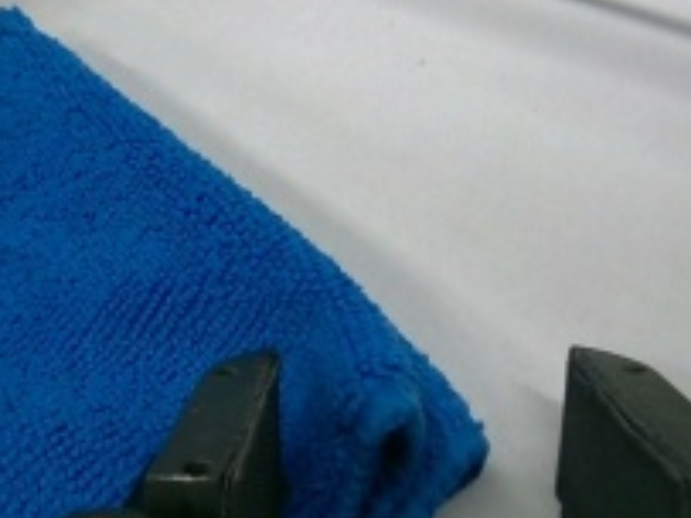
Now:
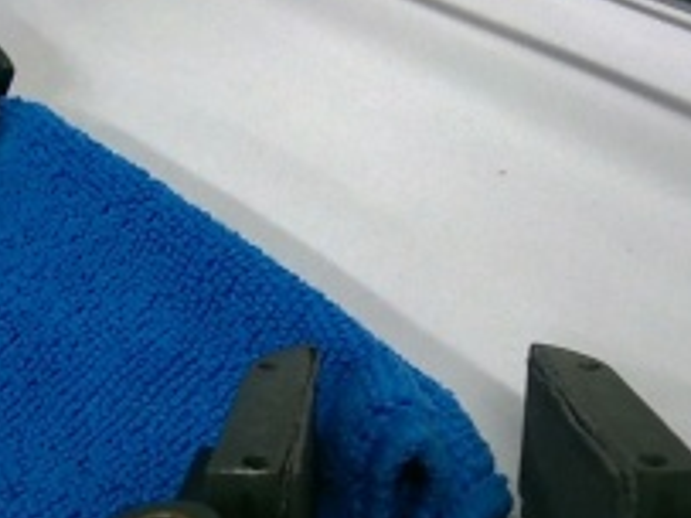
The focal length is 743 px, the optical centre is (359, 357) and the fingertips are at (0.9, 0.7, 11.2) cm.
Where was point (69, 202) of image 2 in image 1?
[78, 137]
